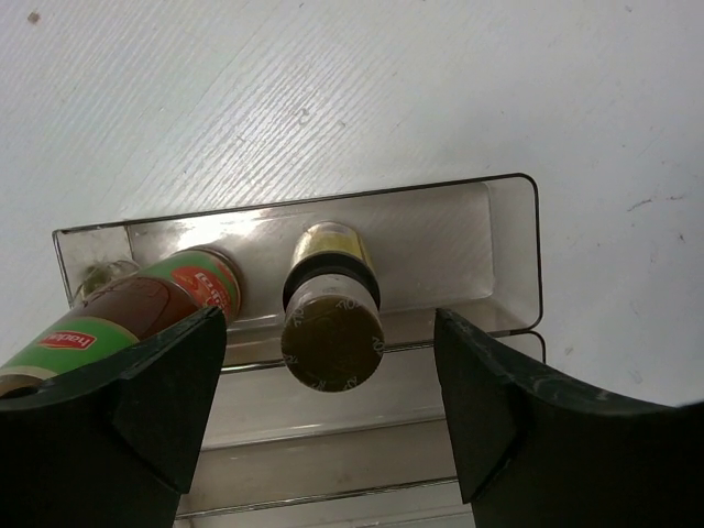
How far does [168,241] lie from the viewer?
10.34 inches

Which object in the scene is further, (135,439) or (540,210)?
(540,210)

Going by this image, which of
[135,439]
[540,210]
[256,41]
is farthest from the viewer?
[540,210]

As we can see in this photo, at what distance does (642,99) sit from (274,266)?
244 mm

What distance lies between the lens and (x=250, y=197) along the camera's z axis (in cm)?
26.0

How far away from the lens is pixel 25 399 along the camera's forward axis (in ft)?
0.228

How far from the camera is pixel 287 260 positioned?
0.267 meters

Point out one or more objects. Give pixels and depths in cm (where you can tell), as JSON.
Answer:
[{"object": "table", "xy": [331, 88], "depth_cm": 25.0}, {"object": "upright yellow-capped sauce bottle", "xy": [332, 336], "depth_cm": 11.6}, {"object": "clear stepped tray", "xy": [513, 248]}, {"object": "red-and-green-labelled sauce bottle", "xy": [132, 308], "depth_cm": 15.1}]

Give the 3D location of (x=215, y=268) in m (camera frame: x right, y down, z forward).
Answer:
(-0.068, 0.000, 0.227)

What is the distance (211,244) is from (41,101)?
0.125 metres

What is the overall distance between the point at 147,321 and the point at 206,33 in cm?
17.8

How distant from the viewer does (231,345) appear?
27.3 centimetres

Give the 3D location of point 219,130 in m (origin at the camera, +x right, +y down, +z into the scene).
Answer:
(-0.073, -0.081, 0.252)

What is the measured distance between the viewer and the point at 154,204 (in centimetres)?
25.9

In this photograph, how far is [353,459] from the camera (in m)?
0.293

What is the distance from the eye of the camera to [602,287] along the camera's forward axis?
0.907 feet

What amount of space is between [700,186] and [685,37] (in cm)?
8.8

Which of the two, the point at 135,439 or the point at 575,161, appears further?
the point at 575,161
